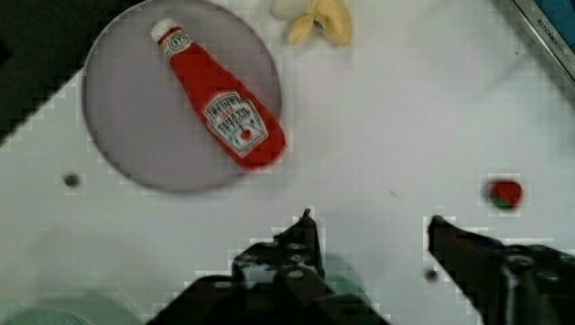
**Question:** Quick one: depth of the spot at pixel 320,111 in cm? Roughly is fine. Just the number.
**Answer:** 52

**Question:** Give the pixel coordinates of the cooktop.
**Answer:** Not in this picture.

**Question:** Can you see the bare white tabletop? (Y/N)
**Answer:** Y.

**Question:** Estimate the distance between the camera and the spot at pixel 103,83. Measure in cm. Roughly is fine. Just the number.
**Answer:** 48

